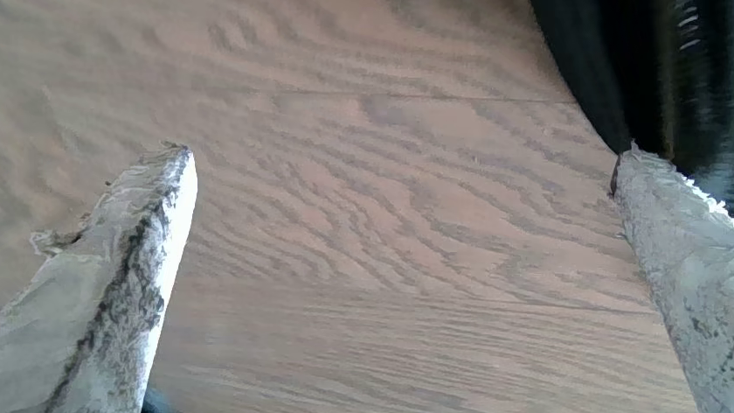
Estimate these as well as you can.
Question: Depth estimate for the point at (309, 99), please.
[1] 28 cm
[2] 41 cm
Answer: [1] 28 cm

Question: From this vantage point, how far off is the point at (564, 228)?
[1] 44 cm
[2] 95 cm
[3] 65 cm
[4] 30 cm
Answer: [4] 30 cm

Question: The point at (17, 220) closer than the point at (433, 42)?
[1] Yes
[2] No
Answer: [2] No

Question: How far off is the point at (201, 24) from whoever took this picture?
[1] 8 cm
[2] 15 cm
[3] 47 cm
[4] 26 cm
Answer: [4] 26 cm

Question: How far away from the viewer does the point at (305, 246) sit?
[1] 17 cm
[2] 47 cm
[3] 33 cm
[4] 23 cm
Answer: [3] 33 cm

